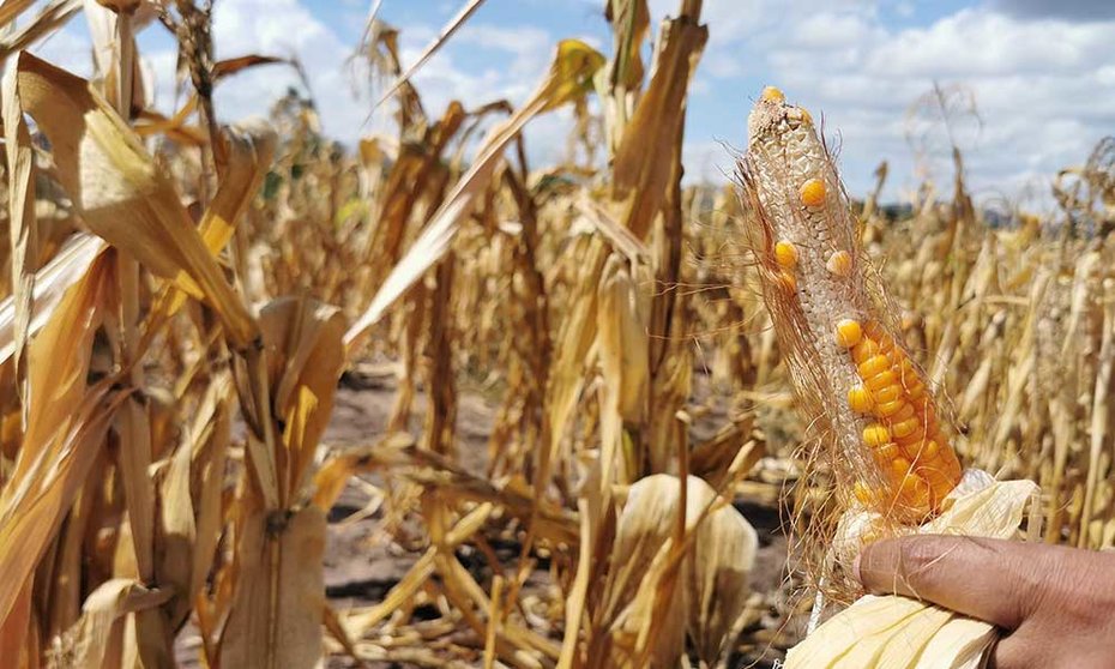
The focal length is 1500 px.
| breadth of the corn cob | 3.5cm |
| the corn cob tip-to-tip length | 14.5cm |
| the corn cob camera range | 48.2cm |
